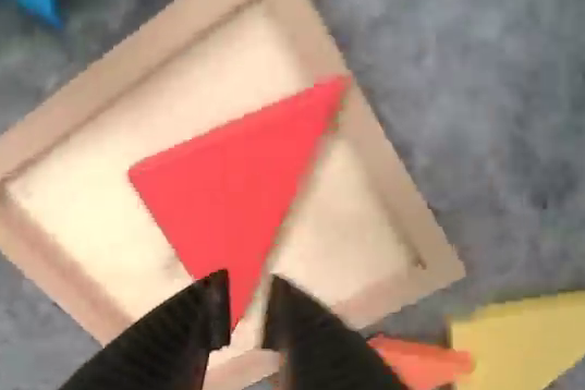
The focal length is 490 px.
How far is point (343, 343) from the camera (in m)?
0.101
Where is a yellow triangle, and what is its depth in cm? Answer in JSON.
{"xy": [521, 344], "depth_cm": 18.7}
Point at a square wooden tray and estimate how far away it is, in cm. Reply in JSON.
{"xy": [243, 43], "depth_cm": 14.3}
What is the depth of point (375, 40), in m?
0.152
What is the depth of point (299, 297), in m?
0.119
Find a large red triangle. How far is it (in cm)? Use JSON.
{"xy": [216, 192], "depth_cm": 15.0}
